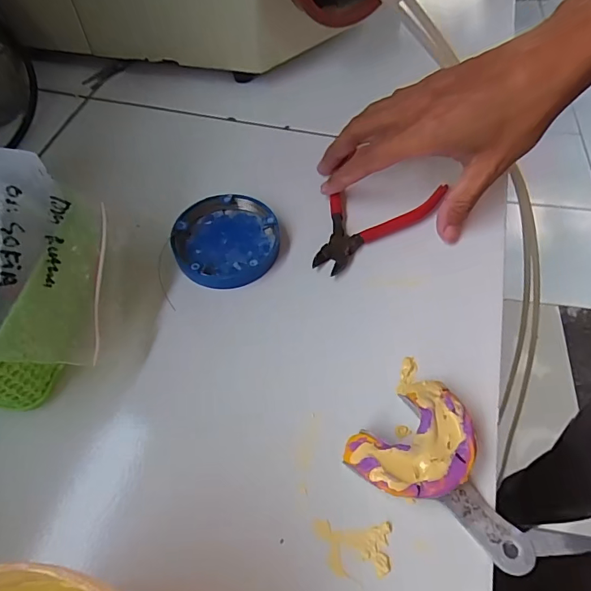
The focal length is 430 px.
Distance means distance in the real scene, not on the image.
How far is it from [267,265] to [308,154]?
15.0 centimetres

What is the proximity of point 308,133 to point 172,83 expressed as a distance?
0.152m

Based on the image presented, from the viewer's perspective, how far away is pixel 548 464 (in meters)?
0.808

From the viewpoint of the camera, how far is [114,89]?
43.1 cm

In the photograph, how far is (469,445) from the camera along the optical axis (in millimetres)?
221

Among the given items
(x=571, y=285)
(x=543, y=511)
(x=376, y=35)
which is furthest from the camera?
(x=571, y=285)

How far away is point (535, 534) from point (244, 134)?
1006 millimetres

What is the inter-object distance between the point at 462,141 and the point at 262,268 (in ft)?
0.507

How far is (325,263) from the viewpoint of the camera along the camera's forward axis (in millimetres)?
311

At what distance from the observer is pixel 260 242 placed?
32.1cm

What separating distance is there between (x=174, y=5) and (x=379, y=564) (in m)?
0.491

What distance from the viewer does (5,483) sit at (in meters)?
0.261

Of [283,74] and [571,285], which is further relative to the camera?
[571,285]

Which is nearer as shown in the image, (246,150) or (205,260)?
(205,260)

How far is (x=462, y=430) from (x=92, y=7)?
0.485 meters

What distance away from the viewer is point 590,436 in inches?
25.65

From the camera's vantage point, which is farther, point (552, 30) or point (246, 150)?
point (246, 150)

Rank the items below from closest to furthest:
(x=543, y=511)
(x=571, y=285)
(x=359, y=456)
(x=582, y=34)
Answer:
(x=359, y=456) → (x=582, y=34) → (x=543, y=511) → (x=571, y=285)

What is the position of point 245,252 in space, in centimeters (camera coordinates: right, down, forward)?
(-3.7, -3.1, 31.5)

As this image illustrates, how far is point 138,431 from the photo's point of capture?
290mm

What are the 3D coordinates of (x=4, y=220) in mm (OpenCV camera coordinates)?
(-155, -40, 223)

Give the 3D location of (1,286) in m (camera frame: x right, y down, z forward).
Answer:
(-0.150, -0.005, 0.213)

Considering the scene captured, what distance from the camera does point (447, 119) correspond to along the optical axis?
277mm
